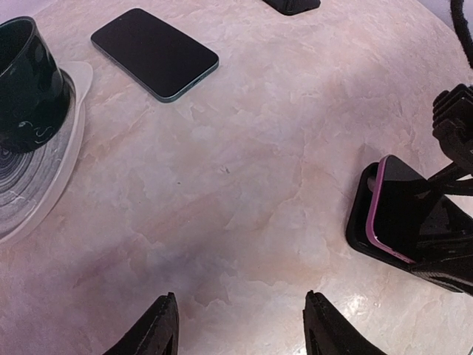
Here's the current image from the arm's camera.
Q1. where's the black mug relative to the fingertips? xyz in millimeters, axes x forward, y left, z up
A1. (47, 146, 112)

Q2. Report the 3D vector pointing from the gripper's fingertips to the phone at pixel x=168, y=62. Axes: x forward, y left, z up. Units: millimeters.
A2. (127, 66, 158)

